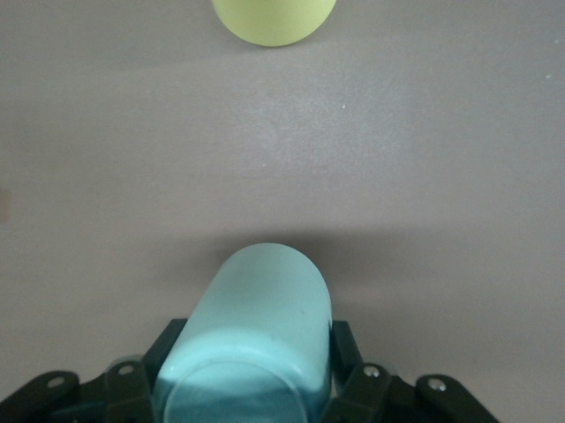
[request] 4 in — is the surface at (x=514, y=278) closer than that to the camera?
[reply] no
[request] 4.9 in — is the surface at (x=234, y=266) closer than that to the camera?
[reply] no
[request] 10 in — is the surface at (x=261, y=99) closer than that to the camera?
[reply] yes
